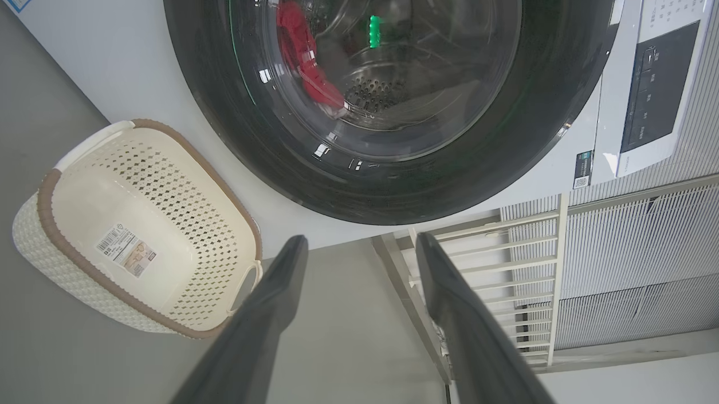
The point at column 509, row 237 and the pale slatted railing near column 498, row 254 are 151 mm apart.
Measured from the camera, the point at column 229, row 145 is 381 mm away.
The pale slatted railing near column 498, row 254 sits 1685 mm from the camera.
The depth of the point at column 509, row 237 is 1594 mm.
